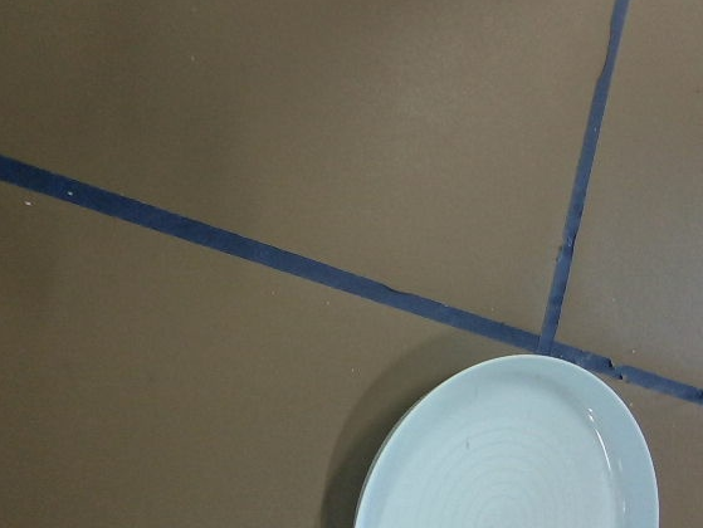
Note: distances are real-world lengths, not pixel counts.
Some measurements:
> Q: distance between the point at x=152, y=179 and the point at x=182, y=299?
roughly 5.5cm
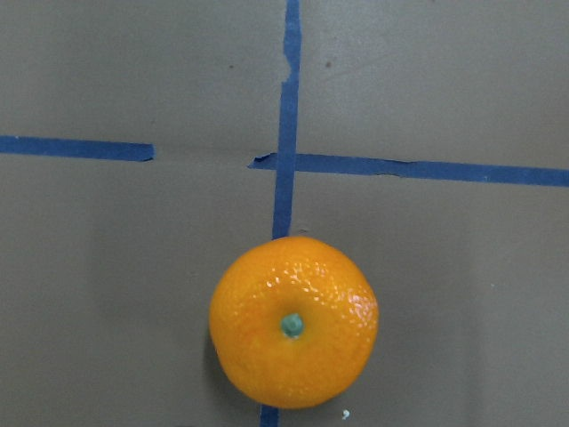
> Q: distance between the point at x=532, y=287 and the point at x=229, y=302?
roughly 16.9cm
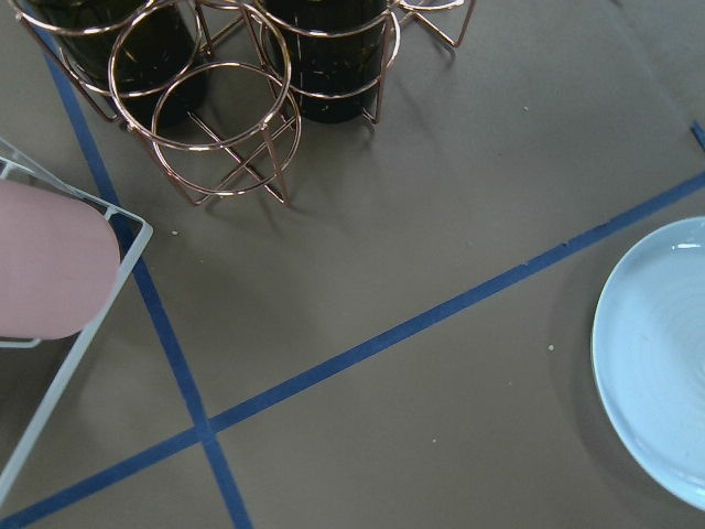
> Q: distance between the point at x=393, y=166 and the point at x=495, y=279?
roughly 10.4cm
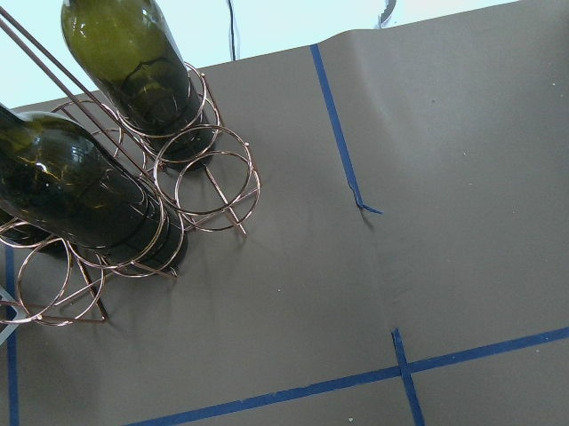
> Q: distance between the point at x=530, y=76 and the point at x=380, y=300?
roughly 32.9cm
